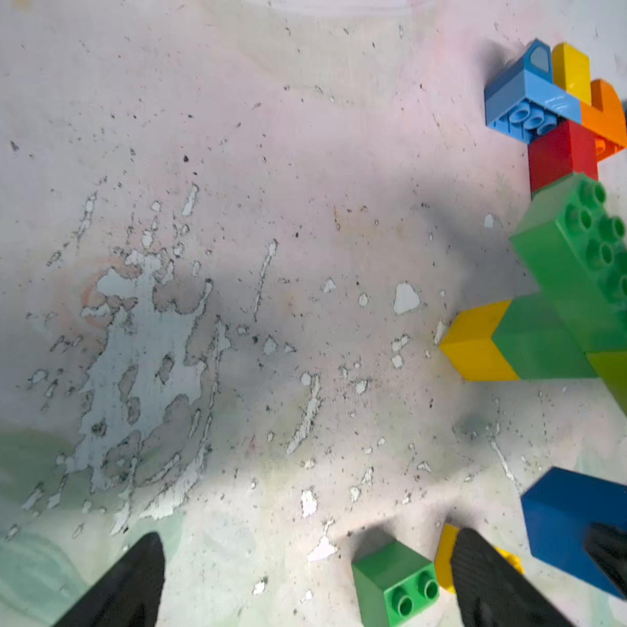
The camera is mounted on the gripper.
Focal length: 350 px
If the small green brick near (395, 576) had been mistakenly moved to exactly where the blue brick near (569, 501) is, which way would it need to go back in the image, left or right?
left
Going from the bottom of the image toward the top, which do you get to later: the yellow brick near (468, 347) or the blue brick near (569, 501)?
the yellow brick
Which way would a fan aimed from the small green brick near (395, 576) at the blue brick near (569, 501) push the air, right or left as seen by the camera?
right
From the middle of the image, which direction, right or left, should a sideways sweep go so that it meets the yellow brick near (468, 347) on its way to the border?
right
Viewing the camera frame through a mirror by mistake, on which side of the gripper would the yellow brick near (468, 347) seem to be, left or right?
left
